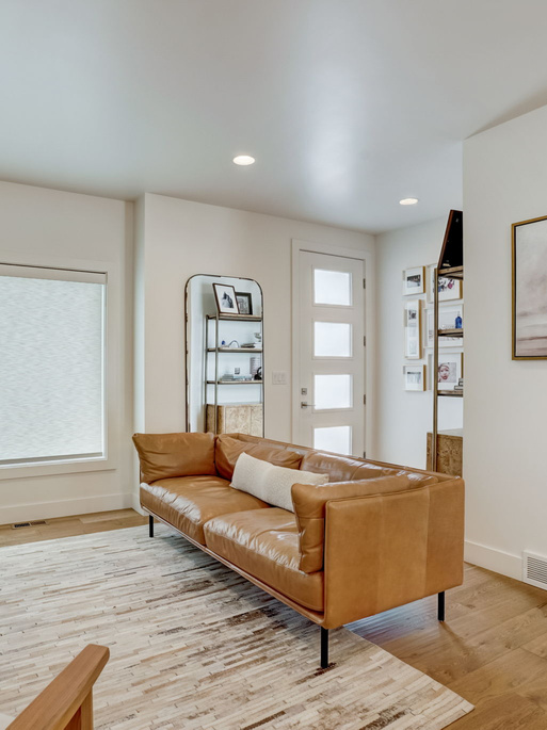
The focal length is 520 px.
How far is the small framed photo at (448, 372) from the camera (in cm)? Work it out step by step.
Opposite edges: (450, 352), (450, 390)
Real size: about 34.8 cm
Apparent size = 390 - 352 = 38 px
Depth = focal length * real size / apparent size = 520 * 34.8 / 38 = 476.2 cm
